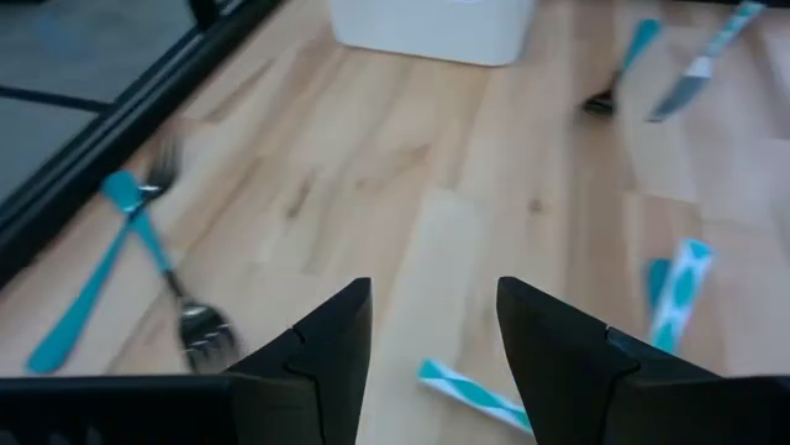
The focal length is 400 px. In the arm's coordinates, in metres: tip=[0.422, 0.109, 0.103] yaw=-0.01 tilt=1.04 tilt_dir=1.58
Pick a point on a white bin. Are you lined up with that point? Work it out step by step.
White bin: pixel (470, 31)
Where the gripper would land if lowered straight down: (428, 408)
Offset right in the picture ≈ 0.047 m
Offset up in the picture ≈ 0.286 m
Picture right, in the arm's axes = (cos(yaw), sin(yaw)) = (cos(-0.01), sin(-0.01)) = (1.000, -0.010)
Picture up, in the arm's axes = (-sin(yaw), cos(yaw)) = (0.010, 1.000)
Move = offset right × picture right + offset up × picture up = 0.047 × (1.000, -0.010) + 0.286 × (0.010, 1.000) = (0.050, 0.286) m
Target = tip + move = (0.422, 0.109) + (0.050, 0.286) = (0.472, 0.395) m
Length of the move = √(0.050² + 0.286²) = 0.290 m
Lined up (within 0.02 m)? 0.290 ≥ 0.02, so no
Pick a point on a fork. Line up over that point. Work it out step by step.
Fork: pixel (56, 346)
Where the gripper would land if lowered straight down: (428, 408)
Offset right in the picture ≈ -0.200 m
Offset up in the picture ≈ 0.031 m
Picture right, in the arm's axes = (cos(yaw), sin(yaw)) = (cos(-0.01), sin(-0.01)) = (1.000, -0.010)
Picture up, in the arm's axes = (-sin(yaw), cos(yaw)) = (0.010, 1.000)
Move = offset right × picture right + offset up × picture up = -0.200 × (1.000, -0.010) + 0.031 × (0.010, 1.000) = (-0.200, 0.033) m
Target = tip + move = (0.422, 0.109) + (-0.200, 0.033) = (0.222, 0.142) m
Length of the move = √((-0.200)² + 0.033²) = 0.203 m
Lined up before moving (within 0.02 m)? 0.203 ≥ 0.02, so no
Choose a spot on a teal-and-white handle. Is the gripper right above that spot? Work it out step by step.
Teal-and-white handle: pixel (714, 48)
Where the gripper would land if lowered straight down: (428, 408)
Offset right in the picture ≈ 0.275 m
Offset up in the picture ≈ 0.304 m
Picture right, in the arm's axes = (cos(yaw), sin(yaw)) = (cos(-0.01), sin(-0.01)) = (1.000, -0.010)
Picture up, in the arm's axes = (-sin(yaw), cos(yaw)) = (0.010, 1.000)
Move = offset right × picture right + offset up × picture up = 0.275 × (1.000, -0.010) + 0.304 × (0.010, 1.000) = (0.278, 0.301) m
Target = tip + move = (0.422, 0.109) + (0.278, 0.301) = (0.700, 0.410) m
Length of the move = √(0.278² + 0.301²) = 0.410 m
Lined up (within 0.02 m)? 0.410 ≥ 0.02, so no
